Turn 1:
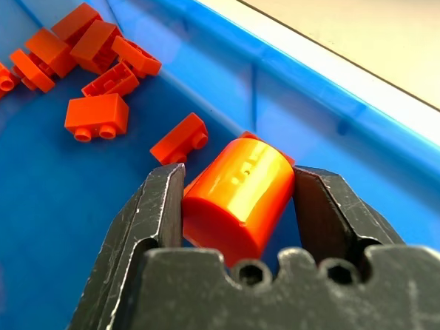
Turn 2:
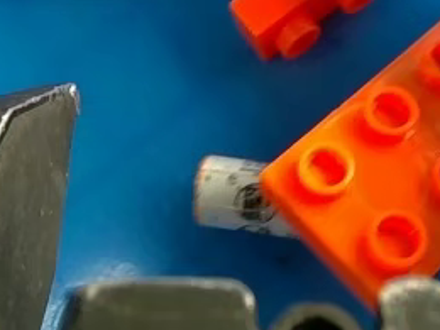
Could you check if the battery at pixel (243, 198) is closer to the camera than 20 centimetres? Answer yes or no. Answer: Yes
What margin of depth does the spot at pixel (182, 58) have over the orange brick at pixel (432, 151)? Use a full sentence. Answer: The spot at pixel (182, 58) sits deeper in the scene than the orange brick at pixel (432, 151), by 4 centimetres.
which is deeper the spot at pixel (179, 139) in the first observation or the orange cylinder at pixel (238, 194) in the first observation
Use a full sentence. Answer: Comparing the orange cylinder at pixel (238, 194) in the first observation and the spot at pixel (179, 139) in the first observation, the more distant object is the spot at pixel (179, 139) in the first observation.
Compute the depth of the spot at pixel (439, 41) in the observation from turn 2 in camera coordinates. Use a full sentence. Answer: The spot at pixel (439, 41) in the observation from turn 2 is at a depth of 12 centimetres.
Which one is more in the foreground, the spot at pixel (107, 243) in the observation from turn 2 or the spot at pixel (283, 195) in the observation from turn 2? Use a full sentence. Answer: Between the spot at pixel (107, 243) in the observation from turn 2 and the spot at pixel (283, 195) in the observation from turn 2, the one that comes first in depth is the spot at pixel (283, 195) in the observation from turn 2.
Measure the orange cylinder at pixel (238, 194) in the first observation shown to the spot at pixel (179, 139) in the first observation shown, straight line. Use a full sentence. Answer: A string stretched from the orange cylinder at pixel (238, 194) in the first observation shown to the spot at pixel (179, 139) in the first observation shown would measure 8 centimetres.
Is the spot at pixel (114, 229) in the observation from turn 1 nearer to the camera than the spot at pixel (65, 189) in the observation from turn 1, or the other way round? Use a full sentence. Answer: Looking at the spot at pixel (65, 189) in the observation from turn 1 and the spot at pixel (114, 229) in the observation from turn 1, the camera sits closer to the spot at pixel (114, 229) in the observation from turn 1.
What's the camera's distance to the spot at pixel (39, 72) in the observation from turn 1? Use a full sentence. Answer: The spot at pixel (39, 72) in the observation from turn 1 sits 19 centimetres from the camera.
